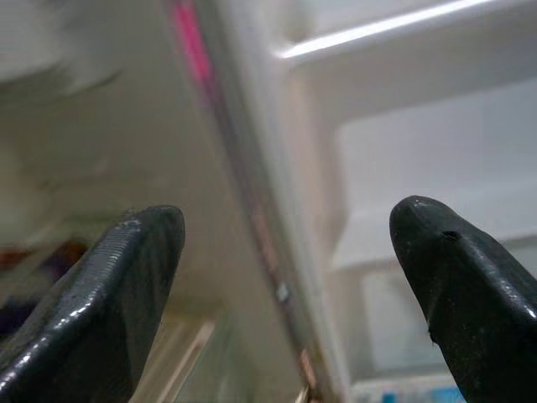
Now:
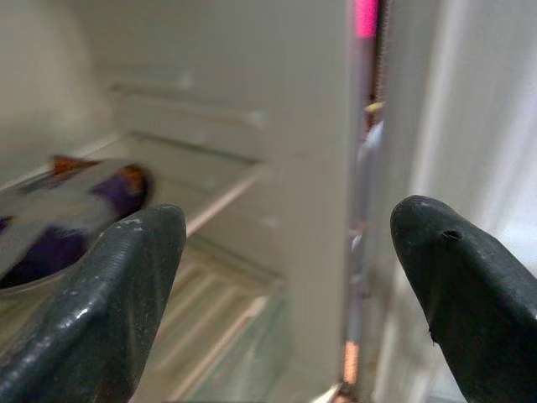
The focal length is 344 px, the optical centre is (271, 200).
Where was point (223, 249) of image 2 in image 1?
hidden
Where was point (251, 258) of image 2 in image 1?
[191, 295]
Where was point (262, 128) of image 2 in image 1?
[164, 187]
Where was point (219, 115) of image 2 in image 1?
[131, 186]
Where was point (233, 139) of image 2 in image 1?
[147, 201]
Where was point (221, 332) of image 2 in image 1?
[177, 363]
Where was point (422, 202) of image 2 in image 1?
on the gripper
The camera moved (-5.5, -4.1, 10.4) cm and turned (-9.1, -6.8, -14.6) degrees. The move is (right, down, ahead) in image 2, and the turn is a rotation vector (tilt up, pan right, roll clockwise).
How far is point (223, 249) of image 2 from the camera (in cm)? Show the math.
In image 1: hidden, so can't triangulate
Depth ≈ 46.6 cm
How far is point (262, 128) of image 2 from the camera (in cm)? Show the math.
In image 1: (164, 187)
Lens distortion: small
Corrected for the turn = (164, 187) rotated by (9.1, 6.8, 14.6) degrees = (219, 112)
Parallax in x = 219 - 262 = -43 px
Pixels from centre = 219 - 271 = -52 px
Depth = (focal length · move right - pixels from centre · move ahead) / parallax = (344 · (-5.5) - (-52) · 10.4) / (-43) = (-1892 - (-540.8)) / (-43) = -1351.2 / (-43) = 31.4 cm
